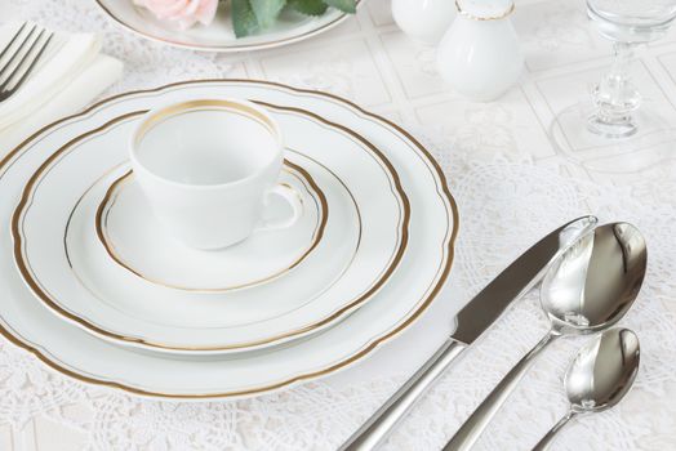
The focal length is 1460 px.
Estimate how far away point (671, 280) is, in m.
0.76
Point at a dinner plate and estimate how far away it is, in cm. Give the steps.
Position in the image: (210, 309)
Opposite edges: (17, 259), (404, 236)
Apparent size = sqrt((404 - 17)^2 + (259 - 236)^2) = 388 px
True size ≈ 19.1 cm
Distance from the camera = focal length * true size / apparent size = 1460 * 19.1 / 388 = 71.9 cm
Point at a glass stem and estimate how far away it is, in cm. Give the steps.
Position in the image: (616, 97)
Opposite edges: (610, 137), (625, 43)
Apparent size = sqrt((625 - 610)^2 + (137 - 43)^2) = 95 px
True size ≈ 5.7 cm
Distance from the camera = focal length * true size / apparent size = 1460 * 5.7 / 95 = 87.6 cm
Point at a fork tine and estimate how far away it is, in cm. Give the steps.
Position in the image: (32, 62)
Opposite edges: (14, 89), (52, 34)
Apparent size = sqrt((52 - 14)^2 + (89 - 34)^2) = 67 px
True size ≈ 4.0 cm
Distance from the camera = focal length * true size / apparent size = 1460 * 4.0 / 67 = 87.2 cm
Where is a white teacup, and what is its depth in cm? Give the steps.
Position in the image: (210, 170)
Opposite edges: (138, 125), (296, 220)
Apparent size = sqrt((296 - 138)^2 + (220 - 125)^2) = 184 px
True size ≈ 9.3 cm
Distance from the camera = focal length * true size / apparent size = 1460 * 9.3 / 184 = 73.8 cm
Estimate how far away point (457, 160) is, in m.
0.84
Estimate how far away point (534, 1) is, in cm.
98.2
